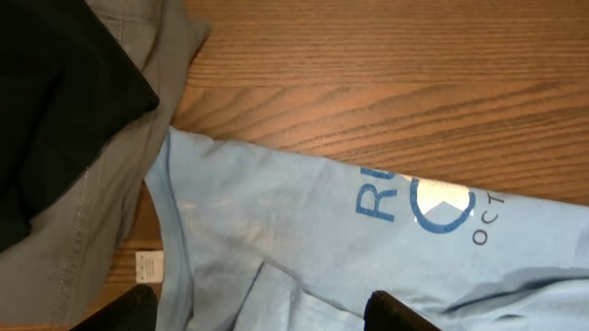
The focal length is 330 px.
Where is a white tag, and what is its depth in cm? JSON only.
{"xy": [150, 264], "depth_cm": 27.6}
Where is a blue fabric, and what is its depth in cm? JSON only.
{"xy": [297, 231], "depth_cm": 28.2}
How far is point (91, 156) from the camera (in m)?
0.195
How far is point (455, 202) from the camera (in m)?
0.286
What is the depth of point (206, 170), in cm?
27.5
